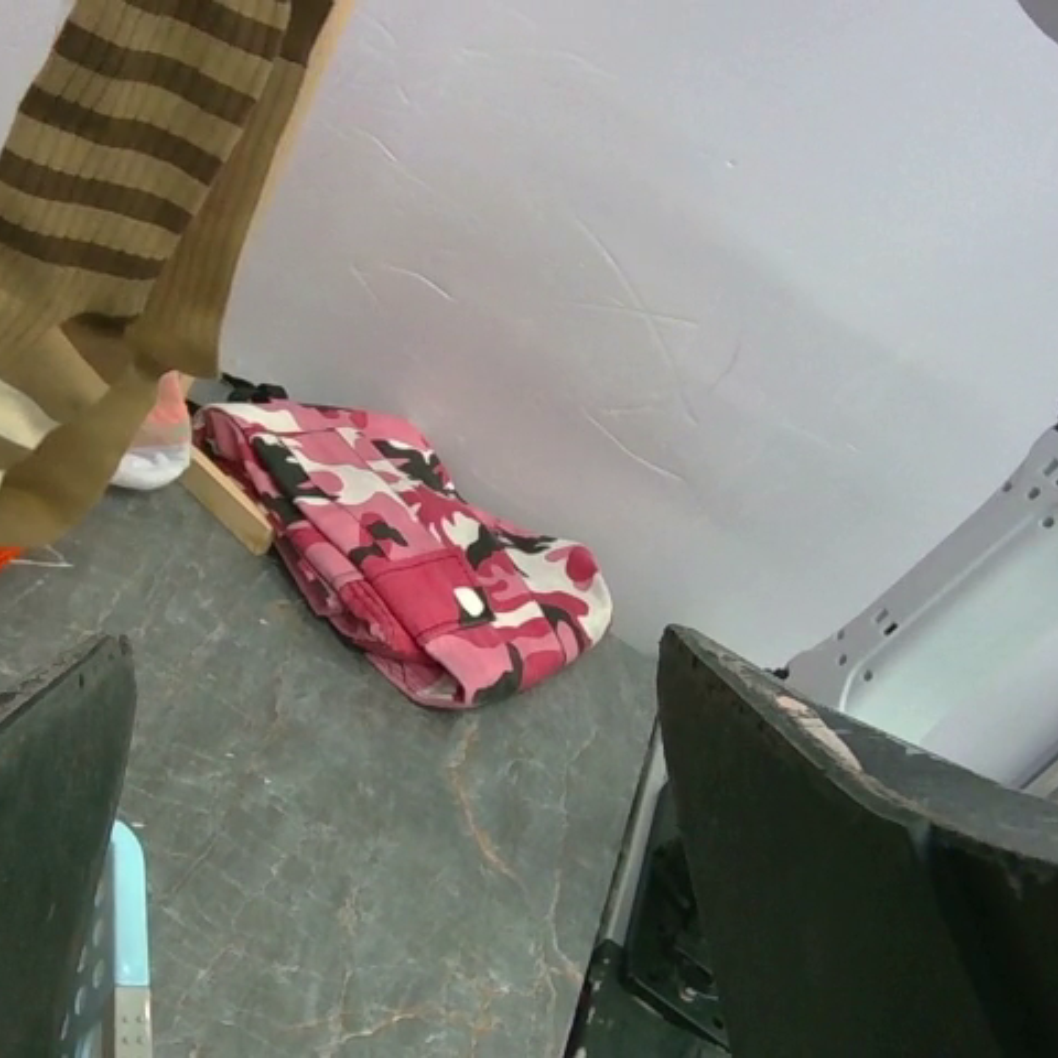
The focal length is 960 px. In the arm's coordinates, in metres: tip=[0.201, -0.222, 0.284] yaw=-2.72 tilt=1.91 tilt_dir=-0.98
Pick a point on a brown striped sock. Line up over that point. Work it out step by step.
Brown striped sock: at (153, 78)
Where the gripper would land: below the image
Error right in the image ≈ -0.106 m
Error up in the image ≈ 0.247 m
Image right, in the arm's axes = (cos(yaw), sin(yaw)) = (cos(-2.72), sin(-2.72)) = (-0.912, -0.409)
Image up, in the arm's axes = (-sin(yaw), cos(yaw)) = (0.409, -0.912)
Move = error right × image right + error up × image up = -0.106 × (-0.912, -0.409) + 0.247 × (0.409, -0.912) = (0.198, -0.182) m
Target = tip + move = (0.201, -0.222) + (0.198, -0.182) = (0.399, -0.404) m
Length of the move = √(0.198² + (-0.182)²) = 0.269 m
Lined up already (within 0.02 m)? 0.269 ≥ 0.02, so no
